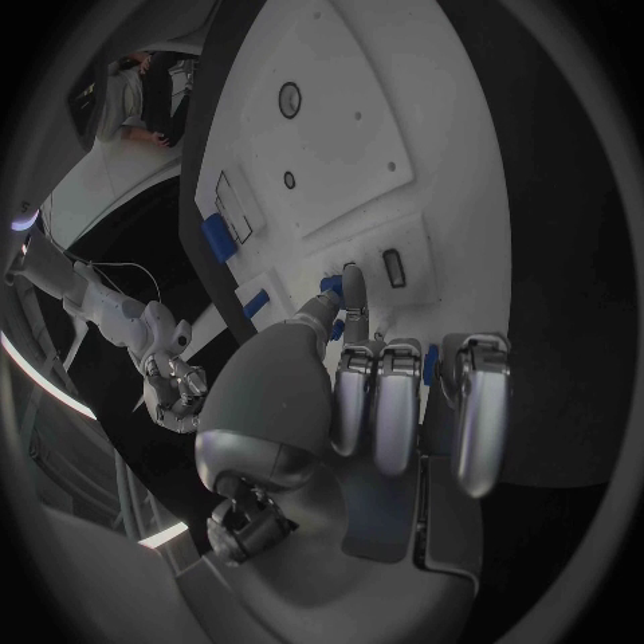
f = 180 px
how much further back is pixel (220, 264) compared to pixel (352, 196)
a: 0.15 m
b: 0.24 m
b

Which would the camera see as farther away: pixel (240, 238) or pixel (427, 298)?
a: pixel (240, 238)
b: pixel (427, 298)
a

How far away does pixel (409, 163) sit from the point where this was shot?
a: 0.08 m
b: 0.13 m
a

Give an estimate of the distance between pixel (352, 196) and pixel (409, 163).
a: 0.06 m
b: 0.04 m
b

Pixel (240, 238) and pixel (427, 298): distance?
a: 0.12 m
b: 0.20 m
b

Is it more than 2 m from the camera to pixel (215, 372)?
a: Yes
b: No
b

I want to know how far pixel (336, 199) is from the camera.
a: 0.16 m
b: 0.11 m
c: 0.24 m
b

I need the actual distance from pixel (215, 372) to pixel (336, 199), not the on-screen one.
a: 1.55 m
b: 0.76 m
a

